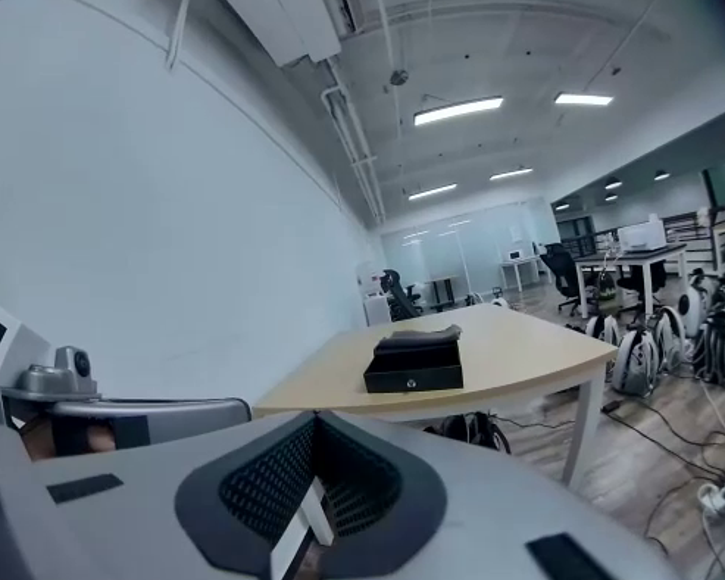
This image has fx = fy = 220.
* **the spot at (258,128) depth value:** 114 cm.
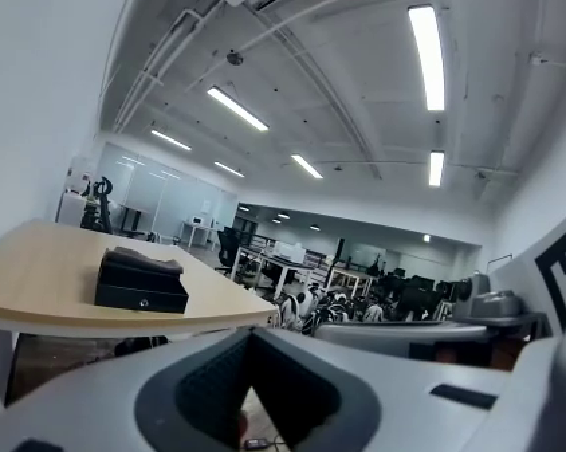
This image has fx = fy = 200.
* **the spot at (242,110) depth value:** 299 cm.
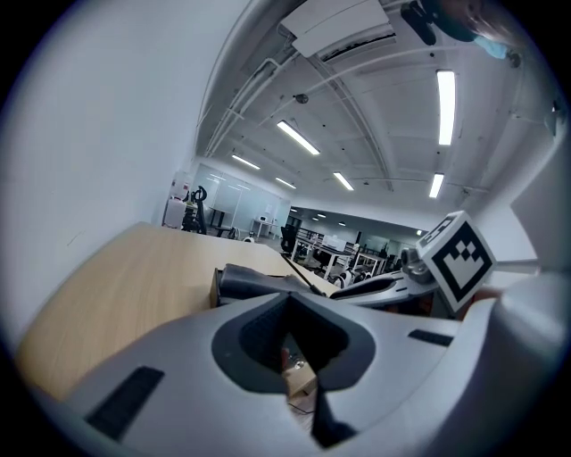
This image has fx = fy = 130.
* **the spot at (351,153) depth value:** 352 cm.
